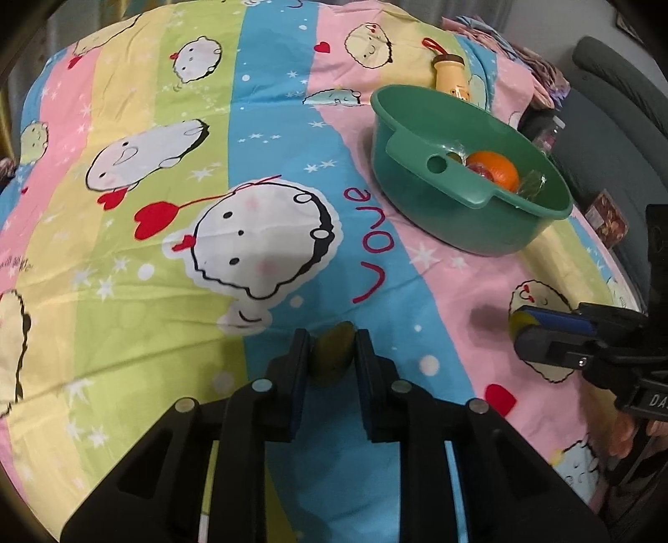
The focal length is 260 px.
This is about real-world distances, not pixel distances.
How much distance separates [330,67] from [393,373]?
423 mm

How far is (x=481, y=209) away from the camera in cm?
13.7

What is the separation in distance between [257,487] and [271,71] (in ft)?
1.469

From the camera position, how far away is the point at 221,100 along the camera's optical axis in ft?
0.976

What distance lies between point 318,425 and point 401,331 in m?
0.069

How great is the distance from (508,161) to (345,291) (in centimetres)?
22.5

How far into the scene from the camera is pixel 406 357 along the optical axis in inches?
5.20

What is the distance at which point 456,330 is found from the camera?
146 millimetres

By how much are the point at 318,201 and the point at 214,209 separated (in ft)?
0.262

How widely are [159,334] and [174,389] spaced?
0.033 meters

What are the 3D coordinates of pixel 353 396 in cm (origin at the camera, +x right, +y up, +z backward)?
(0.9, -6.1, -11.6)

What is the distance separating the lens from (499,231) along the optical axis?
14.8 centimetres

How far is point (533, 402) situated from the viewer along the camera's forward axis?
0.380 ft

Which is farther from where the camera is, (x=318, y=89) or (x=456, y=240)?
(x=318, y=89)

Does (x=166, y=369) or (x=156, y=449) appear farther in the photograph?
(x=166, y=369)

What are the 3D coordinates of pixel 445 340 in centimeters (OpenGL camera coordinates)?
(6.7, -4.1, -14.2)

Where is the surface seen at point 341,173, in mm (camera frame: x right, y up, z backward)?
(6, 90, -220)

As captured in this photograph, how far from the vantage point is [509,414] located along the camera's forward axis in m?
0.111

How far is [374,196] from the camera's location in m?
0.209

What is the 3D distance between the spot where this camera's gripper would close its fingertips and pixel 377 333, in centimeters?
2.5

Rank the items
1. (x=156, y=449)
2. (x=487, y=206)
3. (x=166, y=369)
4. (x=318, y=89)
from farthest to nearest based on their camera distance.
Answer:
1. (x=318, y=89)
2. (x=487, y=206)
3. (x=166, y=369)
4. (x=156, y=449)

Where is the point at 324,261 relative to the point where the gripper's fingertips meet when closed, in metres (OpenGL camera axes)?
(-0.007, 0.042, -0.031)

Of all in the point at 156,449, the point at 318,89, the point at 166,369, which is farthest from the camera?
the point at 318,89

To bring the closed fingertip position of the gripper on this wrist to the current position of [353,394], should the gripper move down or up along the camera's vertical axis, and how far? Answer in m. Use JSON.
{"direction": "down", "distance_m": 0.025}

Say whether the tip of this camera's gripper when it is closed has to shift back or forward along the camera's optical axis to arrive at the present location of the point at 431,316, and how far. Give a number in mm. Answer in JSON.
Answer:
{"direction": "forward", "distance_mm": 19}

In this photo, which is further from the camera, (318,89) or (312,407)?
(318,89)

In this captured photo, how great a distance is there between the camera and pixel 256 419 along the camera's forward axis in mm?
65
